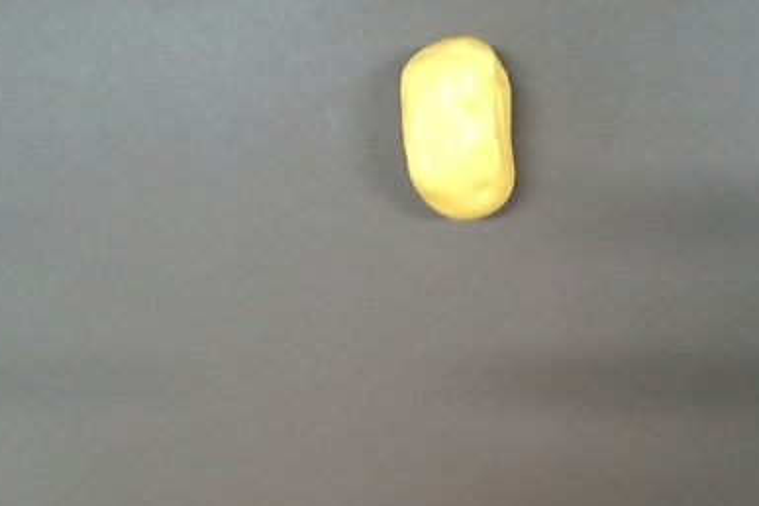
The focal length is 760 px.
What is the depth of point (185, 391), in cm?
47.4
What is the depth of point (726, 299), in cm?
43.5
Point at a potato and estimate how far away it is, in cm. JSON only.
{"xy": [454, 85], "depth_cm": 37.0}
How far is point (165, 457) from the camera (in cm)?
48.9
